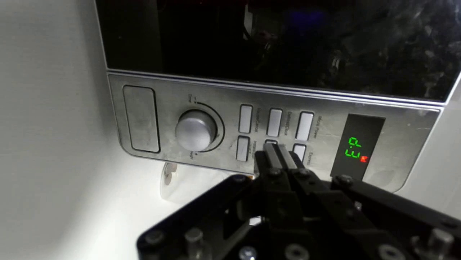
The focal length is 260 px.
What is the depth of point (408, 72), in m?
0.162
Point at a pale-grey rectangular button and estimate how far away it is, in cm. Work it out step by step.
Location: (274, 122)
Edge pixels: (272, 136), (276, 108)
Size in the image = √((276 − 272)² + (136 − 108)²) = 28 px
Physical size ≈ 2.2 cm
Distance = focal length × physical size / size in the image = 260 × 2.2 / 28 = 20.4 cm
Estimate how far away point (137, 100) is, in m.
0.221
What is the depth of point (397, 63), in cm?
16.1
